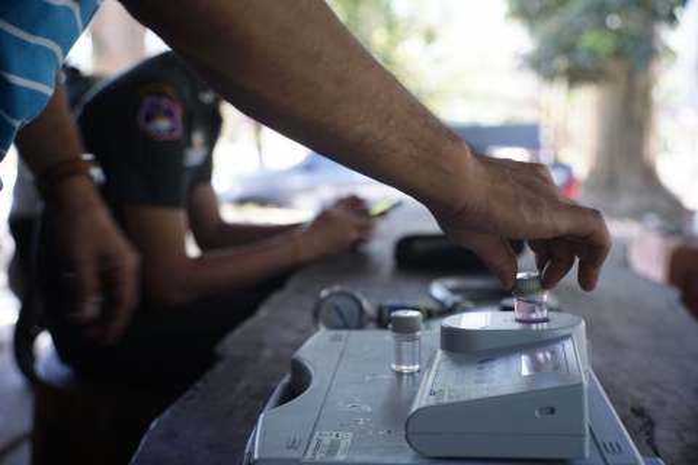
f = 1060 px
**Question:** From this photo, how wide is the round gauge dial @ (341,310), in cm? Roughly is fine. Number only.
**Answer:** 7

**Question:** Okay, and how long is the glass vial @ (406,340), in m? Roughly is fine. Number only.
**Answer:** 0.06

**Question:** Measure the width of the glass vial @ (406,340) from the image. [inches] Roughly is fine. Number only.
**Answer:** 1

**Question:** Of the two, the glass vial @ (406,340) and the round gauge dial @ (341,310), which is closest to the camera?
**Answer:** glass vial

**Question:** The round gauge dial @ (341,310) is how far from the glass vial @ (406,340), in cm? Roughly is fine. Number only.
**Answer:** 27

